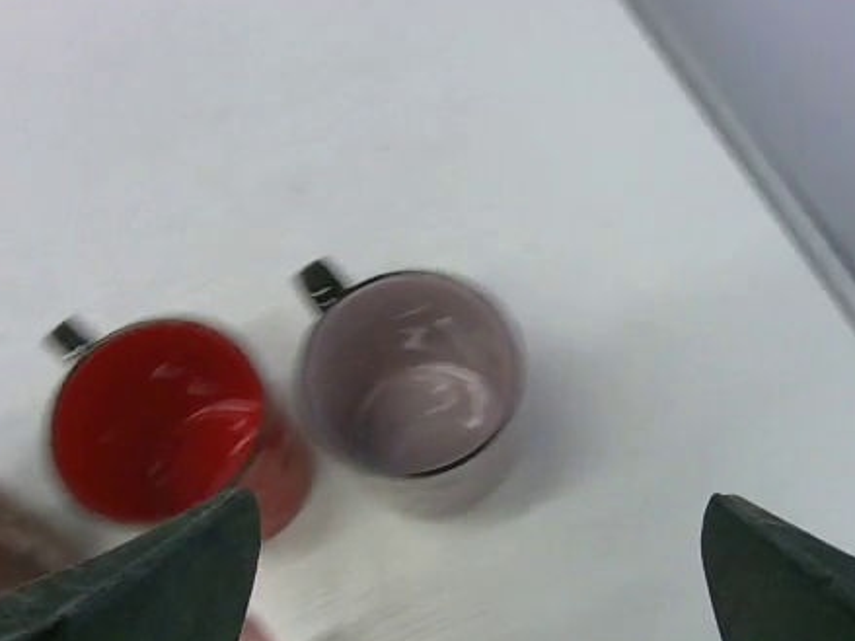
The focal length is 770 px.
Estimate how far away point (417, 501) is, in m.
0.36
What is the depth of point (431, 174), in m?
0.43
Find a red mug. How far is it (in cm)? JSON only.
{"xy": [168, 419], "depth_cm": 35.7}
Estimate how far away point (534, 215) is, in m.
0.42
